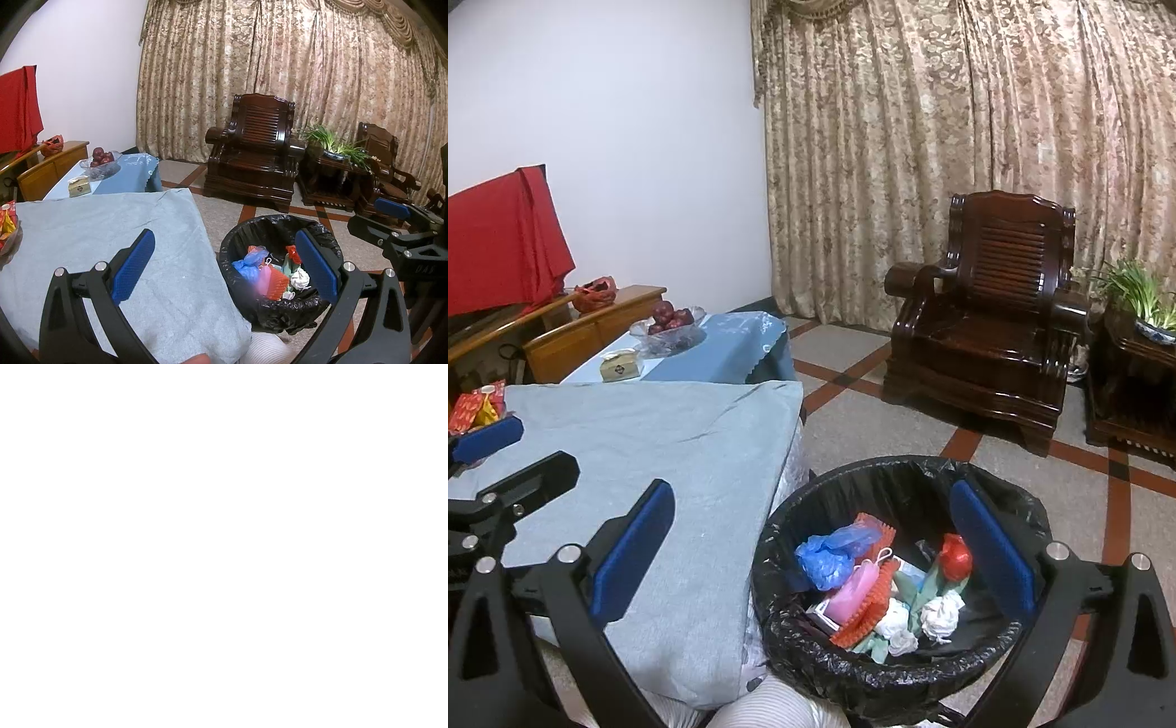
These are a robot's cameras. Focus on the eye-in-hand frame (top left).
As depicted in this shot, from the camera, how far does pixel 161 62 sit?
188.9cm

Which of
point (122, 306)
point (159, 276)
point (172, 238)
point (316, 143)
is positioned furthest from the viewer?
point (316, 143)

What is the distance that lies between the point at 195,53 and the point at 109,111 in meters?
1.36

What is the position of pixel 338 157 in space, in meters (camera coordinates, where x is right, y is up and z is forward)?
(1.069, 0.251, 1.371)

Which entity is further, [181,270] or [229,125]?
[229,125]

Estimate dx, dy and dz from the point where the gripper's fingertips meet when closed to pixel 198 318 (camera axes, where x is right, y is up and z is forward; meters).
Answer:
(-0.051, -0.228, 0.128)

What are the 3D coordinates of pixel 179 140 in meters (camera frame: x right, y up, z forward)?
(-0.651, 0.621, 2.334)

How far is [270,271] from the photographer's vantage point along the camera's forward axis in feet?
1.36

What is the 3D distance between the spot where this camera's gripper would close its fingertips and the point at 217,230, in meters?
1.13

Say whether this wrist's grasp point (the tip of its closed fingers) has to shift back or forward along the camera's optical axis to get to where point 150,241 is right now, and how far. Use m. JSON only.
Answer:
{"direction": "back", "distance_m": 0.028}

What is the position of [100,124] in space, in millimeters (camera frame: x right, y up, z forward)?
(-1571, 749, 1655)

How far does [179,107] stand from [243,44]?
3.922ft

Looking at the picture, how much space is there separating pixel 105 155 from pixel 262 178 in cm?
116.7

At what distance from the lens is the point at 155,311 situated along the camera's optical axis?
0.26m

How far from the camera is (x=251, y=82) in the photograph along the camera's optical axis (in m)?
1.76

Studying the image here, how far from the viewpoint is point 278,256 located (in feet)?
1.78

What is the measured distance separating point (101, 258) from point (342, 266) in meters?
0.51

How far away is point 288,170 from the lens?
1.36m

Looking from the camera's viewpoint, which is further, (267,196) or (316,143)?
(316,143)

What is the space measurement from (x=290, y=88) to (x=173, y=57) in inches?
63.13

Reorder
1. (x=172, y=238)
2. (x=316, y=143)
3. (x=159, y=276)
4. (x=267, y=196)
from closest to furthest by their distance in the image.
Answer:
(x=159, y=276), (x=172, y=238), (x=267, y=196), (x=316, y=143)

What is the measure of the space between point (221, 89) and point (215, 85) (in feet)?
0.35

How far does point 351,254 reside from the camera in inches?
38.30

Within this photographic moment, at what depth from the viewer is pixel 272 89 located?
5.753 ft

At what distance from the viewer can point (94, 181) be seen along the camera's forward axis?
70.4 centimetres

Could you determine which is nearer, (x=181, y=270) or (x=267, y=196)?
(x=181, y=270)

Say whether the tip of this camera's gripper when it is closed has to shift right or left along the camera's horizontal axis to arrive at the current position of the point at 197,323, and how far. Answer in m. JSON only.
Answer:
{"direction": "left", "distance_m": 0.053}
